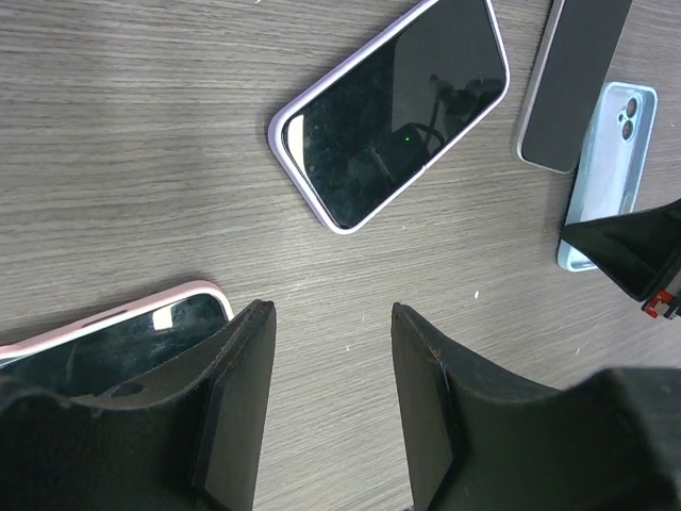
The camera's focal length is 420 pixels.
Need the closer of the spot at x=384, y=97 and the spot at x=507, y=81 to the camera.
The spot at x=384, y=97.
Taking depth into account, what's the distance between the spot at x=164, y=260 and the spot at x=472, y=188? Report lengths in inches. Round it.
8 inches.
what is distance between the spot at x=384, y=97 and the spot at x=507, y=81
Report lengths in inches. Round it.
4 inches.
